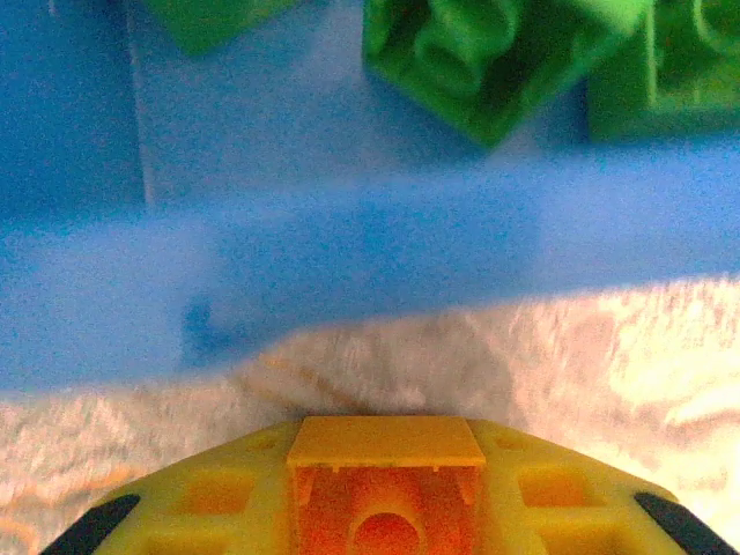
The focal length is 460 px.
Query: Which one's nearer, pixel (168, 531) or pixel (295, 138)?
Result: pixel (168, 531)
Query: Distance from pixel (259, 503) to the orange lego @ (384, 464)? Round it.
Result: ~2cm
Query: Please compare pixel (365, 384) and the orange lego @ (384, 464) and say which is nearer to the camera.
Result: the orange lego @ (384, 464)
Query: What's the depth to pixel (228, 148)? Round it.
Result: ~9cm
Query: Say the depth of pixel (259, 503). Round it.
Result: ~6cm
